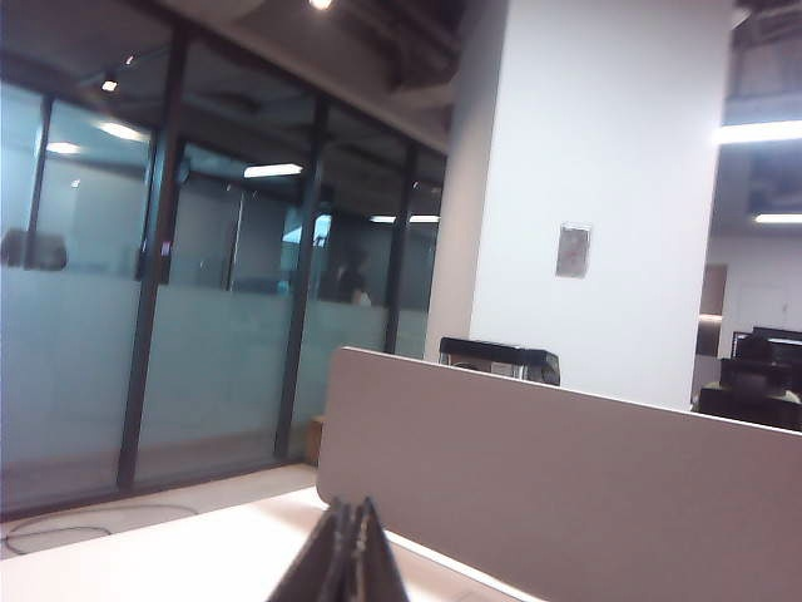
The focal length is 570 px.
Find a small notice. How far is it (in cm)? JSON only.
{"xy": [574, 251], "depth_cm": 243.3}
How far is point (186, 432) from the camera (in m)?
3.213
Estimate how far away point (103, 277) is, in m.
2.865
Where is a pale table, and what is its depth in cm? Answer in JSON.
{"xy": [162, 558], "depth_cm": 91.1}
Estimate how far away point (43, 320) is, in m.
2.655
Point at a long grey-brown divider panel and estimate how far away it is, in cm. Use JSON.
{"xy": [563, 478], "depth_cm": 87.7}
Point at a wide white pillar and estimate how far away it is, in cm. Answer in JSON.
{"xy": [603, 162], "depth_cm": 246.5}
